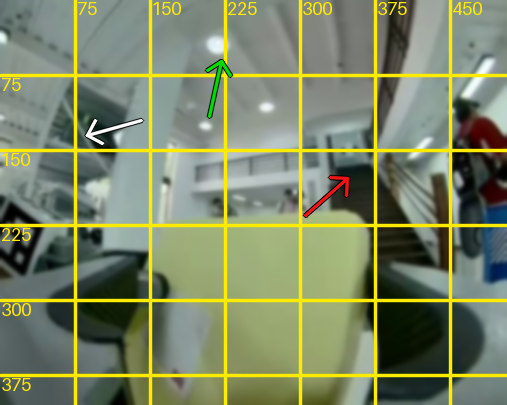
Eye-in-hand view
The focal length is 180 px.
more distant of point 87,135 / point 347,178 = Point 347,178.
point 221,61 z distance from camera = 16.6 ft.
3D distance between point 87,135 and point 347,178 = 19.0 ft.
